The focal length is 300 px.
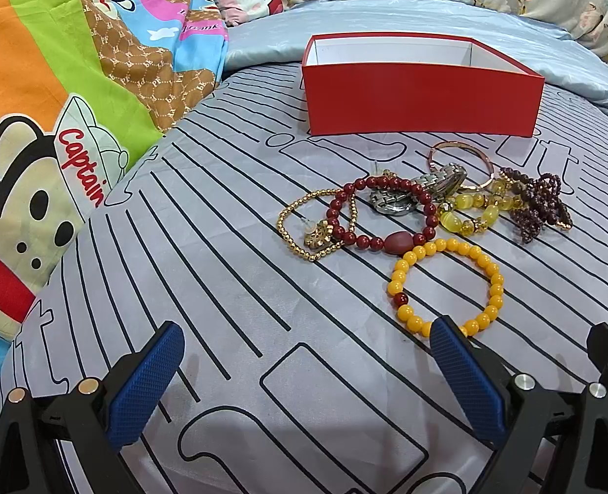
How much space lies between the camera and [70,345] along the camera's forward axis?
0.142 m

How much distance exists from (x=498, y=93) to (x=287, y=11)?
996 mm

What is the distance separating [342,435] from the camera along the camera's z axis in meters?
0.106

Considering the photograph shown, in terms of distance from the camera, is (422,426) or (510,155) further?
(510,155)

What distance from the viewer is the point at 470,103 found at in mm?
215

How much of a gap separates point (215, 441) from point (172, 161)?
24.5cm

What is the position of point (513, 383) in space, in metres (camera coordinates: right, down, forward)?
(0.058, 0.039, 0.063)

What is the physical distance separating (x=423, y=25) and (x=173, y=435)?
2.586 ft

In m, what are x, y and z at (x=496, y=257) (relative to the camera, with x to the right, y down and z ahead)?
(0.112, 0.008, 0.151)

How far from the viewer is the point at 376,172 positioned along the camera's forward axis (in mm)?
213

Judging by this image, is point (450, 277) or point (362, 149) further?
point (362, 149)

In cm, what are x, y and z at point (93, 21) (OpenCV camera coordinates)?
(-28.2, -29.3, 24.1)

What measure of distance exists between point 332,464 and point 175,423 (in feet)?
0.237

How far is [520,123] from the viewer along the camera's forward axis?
0.716ft

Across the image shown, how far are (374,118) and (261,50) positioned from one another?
32.0 cm

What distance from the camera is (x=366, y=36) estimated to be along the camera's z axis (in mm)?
323

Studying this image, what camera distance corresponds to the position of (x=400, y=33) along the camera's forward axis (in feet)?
1.026

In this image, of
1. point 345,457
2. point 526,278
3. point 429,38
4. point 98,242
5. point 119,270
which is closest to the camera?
point 345,457

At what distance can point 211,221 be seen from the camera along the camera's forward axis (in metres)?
0.201

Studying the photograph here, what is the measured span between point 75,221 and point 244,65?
38.8cm

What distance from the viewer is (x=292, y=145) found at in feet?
0.819

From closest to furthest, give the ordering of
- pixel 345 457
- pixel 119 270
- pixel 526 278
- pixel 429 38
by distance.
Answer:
1. pixel 345 457
2. pixel 526 278
3. pixel 119 270
4. pixel 429 38

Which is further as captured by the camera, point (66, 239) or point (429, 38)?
point (429, 38)
